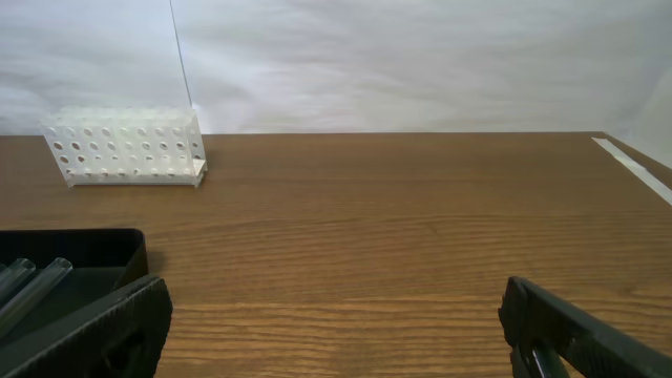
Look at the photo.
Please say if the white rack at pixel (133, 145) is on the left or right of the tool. I'm going with left.
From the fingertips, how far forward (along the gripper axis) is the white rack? 0.30 m.
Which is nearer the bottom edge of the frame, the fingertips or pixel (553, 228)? The fingertips are closer to the bottom edge than pixel (553, 228).
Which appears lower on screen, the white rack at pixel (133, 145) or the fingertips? The fingertips are lower in the photo.
